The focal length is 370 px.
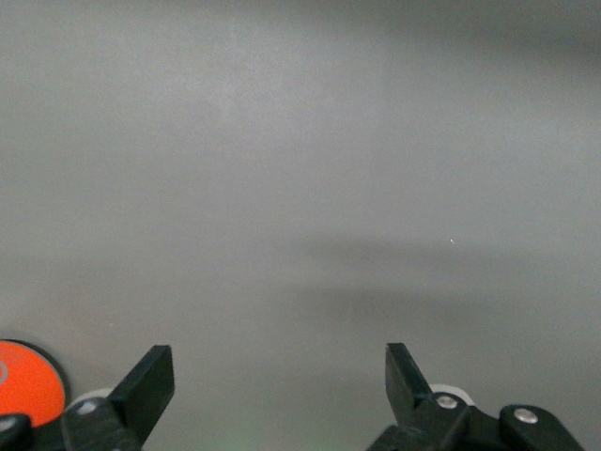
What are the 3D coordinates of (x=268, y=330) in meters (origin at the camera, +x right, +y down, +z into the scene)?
(-0.056, 0.160, 0.580)

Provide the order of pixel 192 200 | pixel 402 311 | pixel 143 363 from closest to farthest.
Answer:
pixel 143 363
pixel 192 200
pixel 402 311

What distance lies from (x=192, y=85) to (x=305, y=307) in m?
0.365

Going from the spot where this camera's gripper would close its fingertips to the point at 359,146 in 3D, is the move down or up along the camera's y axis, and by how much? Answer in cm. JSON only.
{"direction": "up", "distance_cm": 18.1}

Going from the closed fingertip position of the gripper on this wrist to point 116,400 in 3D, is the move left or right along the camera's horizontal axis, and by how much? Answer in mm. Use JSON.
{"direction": "left", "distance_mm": 49}

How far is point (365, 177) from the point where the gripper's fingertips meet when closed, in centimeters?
40.1

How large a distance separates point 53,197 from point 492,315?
2.278ft

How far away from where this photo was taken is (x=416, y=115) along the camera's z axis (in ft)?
1.664

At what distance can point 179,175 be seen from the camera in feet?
1.734

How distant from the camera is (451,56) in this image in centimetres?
49.0

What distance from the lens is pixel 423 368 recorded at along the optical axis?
591 millimetres

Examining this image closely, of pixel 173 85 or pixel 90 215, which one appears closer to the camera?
pixel 173 85

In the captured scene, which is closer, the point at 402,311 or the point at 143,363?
the point at 143,363

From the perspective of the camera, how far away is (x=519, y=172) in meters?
0.523

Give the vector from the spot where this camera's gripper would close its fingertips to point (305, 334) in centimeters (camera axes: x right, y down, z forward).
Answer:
(1.4, 10.4, 41.6)

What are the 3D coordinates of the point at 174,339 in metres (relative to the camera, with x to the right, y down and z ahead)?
(-0.208, 0.178, 0.585)

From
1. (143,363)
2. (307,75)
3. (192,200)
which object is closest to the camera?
(143,363)

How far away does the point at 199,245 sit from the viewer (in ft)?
1.808

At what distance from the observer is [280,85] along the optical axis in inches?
19.71

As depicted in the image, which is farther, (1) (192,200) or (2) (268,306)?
(2) (268,306)

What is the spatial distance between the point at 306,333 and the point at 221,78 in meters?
0.400

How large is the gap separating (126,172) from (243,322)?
0.287m

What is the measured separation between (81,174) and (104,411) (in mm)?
517

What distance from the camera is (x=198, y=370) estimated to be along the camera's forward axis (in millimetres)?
596

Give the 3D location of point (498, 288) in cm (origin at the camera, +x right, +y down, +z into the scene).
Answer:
(30.2, 9.2, 56.1)

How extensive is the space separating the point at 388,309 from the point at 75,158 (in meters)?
0.519

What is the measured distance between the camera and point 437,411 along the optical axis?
10.1 cm
